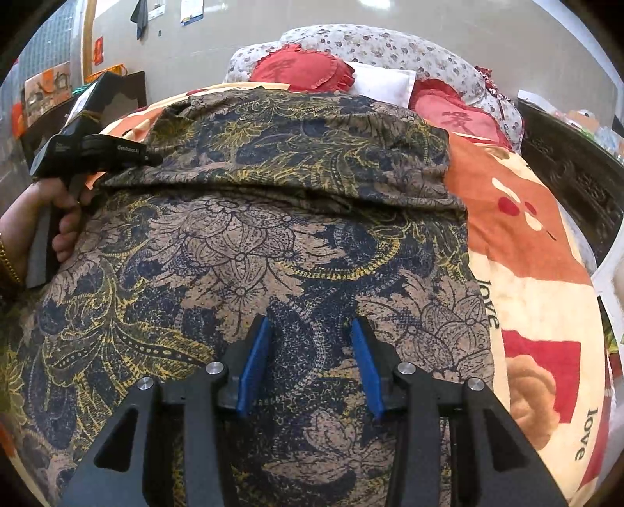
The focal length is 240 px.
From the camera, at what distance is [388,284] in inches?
5.30

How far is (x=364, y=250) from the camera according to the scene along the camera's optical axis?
15.0 cm

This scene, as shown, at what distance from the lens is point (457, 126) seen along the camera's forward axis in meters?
0.585

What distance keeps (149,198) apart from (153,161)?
0.069 meters

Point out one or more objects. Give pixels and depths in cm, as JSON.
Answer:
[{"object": "garment", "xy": [242, 249], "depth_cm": 14.1}]

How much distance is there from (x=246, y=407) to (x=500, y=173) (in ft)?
1.410

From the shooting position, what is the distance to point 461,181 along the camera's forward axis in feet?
0.776

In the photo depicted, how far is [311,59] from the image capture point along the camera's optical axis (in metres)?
0.573

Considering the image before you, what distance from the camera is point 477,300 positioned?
0.442ft

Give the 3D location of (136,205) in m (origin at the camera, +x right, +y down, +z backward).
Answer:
(-0.165, -0.054, -0.177)

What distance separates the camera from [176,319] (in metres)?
0.102

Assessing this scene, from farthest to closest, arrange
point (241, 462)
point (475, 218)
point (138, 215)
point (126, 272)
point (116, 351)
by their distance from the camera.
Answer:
point (475, 218) > point (138, 215) > point (126, 272) > point (116, 351) > point (241, 462)

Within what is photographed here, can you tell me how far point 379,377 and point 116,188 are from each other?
0.967 ft

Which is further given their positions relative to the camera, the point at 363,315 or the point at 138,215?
the point at 138,215

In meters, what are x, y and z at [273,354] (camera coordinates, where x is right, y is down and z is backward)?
(-0.017, 0.041, -0.101)

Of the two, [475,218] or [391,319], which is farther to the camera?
[475,218]

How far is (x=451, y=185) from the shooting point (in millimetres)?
234

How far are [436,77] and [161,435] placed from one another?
107.6 cm
